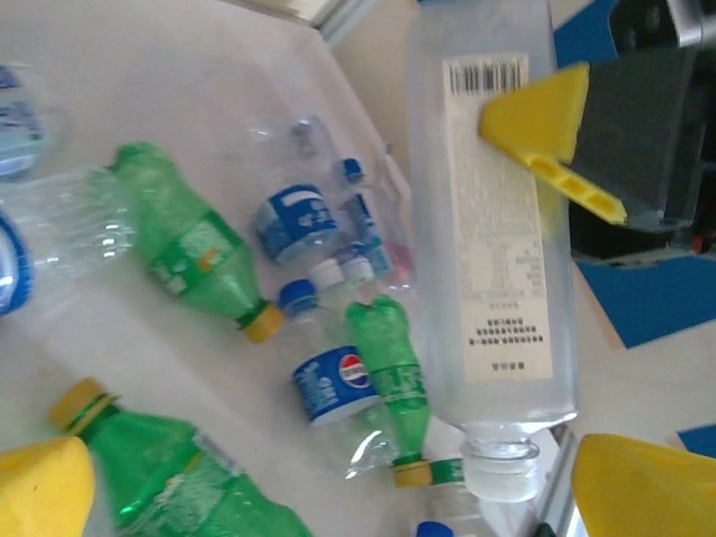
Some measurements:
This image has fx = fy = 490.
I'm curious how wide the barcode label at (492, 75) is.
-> 1.4 cm.
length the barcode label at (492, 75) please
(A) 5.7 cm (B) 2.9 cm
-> B
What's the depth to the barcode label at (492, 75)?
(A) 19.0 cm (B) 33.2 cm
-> A
